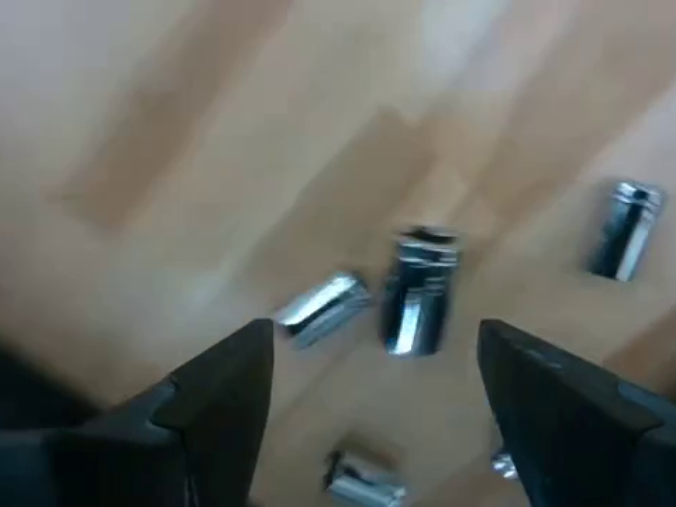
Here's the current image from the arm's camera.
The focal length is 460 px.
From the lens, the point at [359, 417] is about five inches away.
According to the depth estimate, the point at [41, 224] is four inches from the camera.
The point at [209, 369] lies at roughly three inches from the camera.
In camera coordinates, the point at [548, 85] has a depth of four inches.
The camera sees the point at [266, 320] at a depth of four inches.
